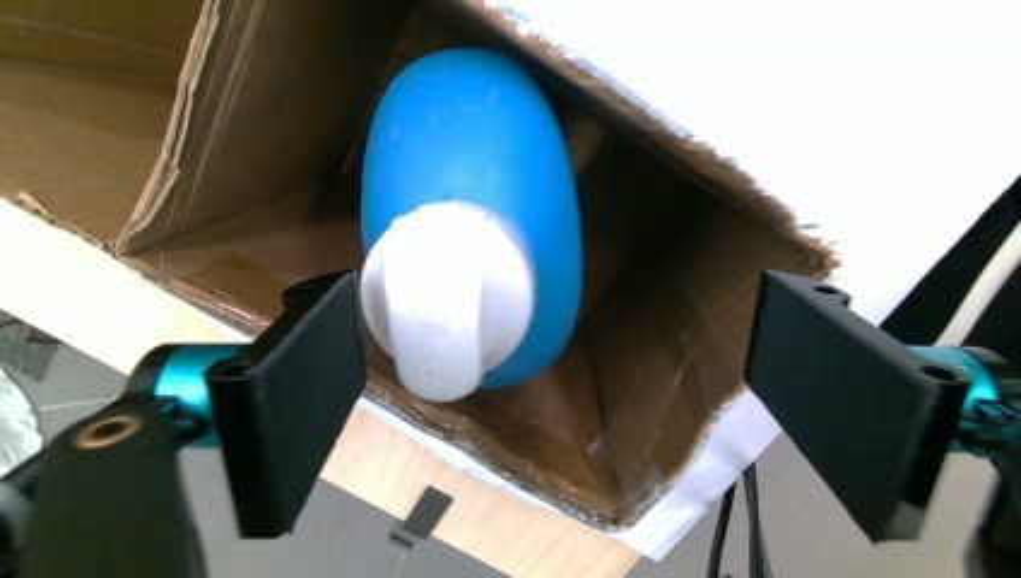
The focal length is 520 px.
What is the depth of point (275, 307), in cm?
14.5
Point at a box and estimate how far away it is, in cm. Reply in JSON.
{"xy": [193, 164], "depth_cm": 13.5}
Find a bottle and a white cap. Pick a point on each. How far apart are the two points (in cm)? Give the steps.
Bottle: at (470, 198), depth: about 10.8 cm
White cap: at (449, 280), depth: about 9.0 cm
Offset in the image plane: about 1.7 cm
Depth offset = 10.8 - 9.0 = 1.8 cm
Distance = sqrt(offset in the image plane^2 + depth offset^2) = sqrt(1.7^2 + 1.8^2) = 2.5 cm
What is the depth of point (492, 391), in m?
0.17
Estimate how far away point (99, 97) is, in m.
0.20
